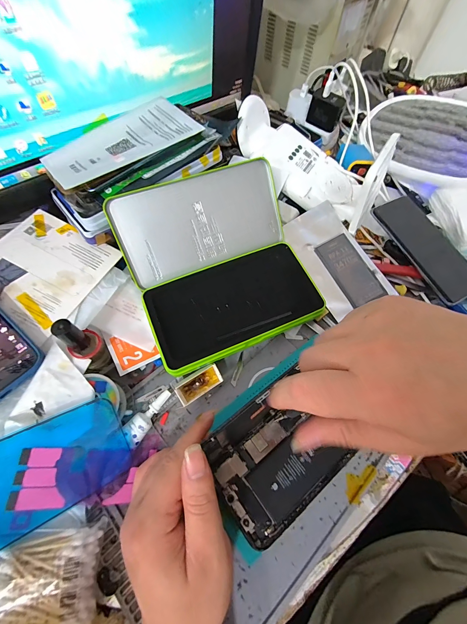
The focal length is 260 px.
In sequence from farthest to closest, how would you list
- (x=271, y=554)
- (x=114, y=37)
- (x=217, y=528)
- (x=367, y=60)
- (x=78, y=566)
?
(x=367, y=60) → (x=114, y=37) → (x=271, y=554) → (x=78, y=566) → (x=217, y=528)

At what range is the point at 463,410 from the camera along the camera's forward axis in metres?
0.121

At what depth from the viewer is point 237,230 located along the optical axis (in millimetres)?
326

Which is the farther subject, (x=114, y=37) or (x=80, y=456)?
(x=114, y=37)

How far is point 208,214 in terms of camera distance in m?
0.308

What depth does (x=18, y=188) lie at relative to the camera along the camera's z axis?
0.302 metres

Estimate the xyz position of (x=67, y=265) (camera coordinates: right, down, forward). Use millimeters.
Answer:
(-185, -52, 293)

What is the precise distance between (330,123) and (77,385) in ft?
1.724

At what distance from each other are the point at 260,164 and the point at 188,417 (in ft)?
0.968

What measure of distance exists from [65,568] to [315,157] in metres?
0.495

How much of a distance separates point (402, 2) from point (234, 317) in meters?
0.776

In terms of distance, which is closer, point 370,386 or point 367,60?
point 370,386

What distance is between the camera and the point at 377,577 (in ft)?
1.088

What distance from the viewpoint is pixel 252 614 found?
204 mm

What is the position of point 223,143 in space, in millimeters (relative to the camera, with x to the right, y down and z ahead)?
(-15, -248, 387)

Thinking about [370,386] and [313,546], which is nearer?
[370,386]

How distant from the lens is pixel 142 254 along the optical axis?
0.970 feet

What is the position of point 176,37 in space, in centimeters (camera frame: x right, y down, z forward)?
(-6.5, -31.0, 29.6)

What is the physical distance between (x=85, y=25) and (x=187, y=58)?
0.396 ft

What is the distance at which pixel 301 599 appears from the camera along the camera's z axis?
8.38 inches

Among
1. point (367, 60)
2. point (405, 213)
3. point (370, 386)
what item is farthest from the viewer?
point (367, 60)

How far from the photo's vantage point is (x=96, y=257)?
30.4 centimetres

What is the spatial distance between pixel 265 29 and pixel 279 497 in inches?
28.42
